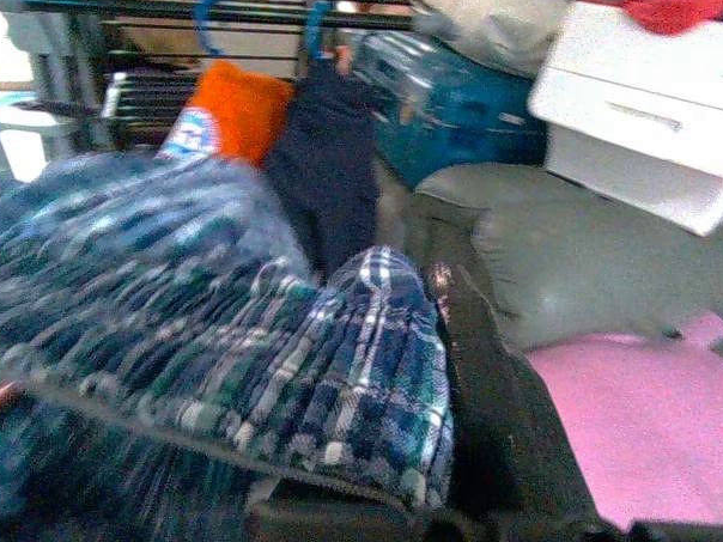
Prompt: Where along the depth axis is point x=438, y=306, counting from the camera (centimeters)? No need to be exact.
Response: Point x=438, y=306 sits about 8 cm away.

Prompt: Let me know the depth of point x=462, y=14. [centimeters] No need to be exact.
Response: 102 cm.

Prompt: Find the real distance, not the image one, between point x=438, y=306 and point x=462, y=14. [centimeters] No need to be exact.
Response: That's roughly 112 cm.

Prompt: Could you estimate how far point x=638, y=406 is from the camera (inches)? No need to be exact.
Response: Close to 24 in.

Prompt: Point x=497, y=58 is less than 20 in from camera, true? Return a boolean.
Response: false

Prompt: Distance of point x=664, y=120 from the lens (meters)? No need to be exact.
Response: Estimated at 0.72 m.

